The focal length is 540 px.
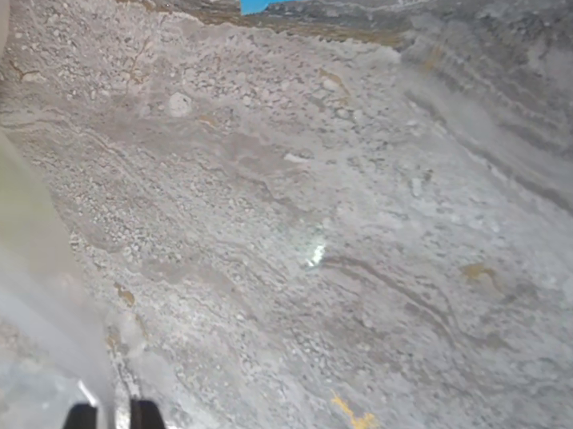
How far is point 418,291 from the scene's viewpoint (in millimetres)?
215

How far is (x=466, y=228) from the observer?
0.694 feet

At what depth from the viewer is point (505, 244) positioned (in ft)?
0.689

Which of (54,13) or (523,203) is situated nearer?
(523,203)

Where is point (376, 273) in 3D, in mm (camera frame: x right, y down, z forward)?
(28, 18, 218)

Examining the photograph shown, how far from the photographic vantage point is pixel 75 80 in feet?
0.781

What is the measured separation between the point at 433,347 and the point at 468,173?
56 millimetres

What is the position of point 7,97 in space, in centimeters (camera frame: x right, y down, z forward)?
(-14.0, -5.5, 24.7)

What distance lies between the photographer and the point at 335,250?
220 millimetres

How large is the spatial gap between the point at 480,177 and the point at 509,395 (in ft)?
0.212

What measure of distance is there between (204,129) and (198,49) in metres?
0.033

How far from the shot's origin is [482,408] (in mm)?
214

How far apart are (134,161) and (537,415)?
15.9cm

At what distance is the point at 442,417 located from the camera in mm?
216

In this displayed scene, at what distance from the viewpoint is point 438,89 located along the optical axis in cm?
21.1

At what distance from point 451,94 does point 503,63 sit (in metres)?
0.017

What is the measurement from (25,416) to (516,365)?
0.202 meters

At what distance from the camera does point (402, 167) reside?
0.703ft

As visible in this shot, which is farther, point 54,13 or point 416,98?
point 54,13

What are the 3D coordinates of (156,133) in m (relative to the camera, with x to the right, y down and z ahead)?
(-0.056, -0.033, 0.231)

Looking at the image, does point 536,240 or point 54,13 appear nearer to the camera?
point 536,240
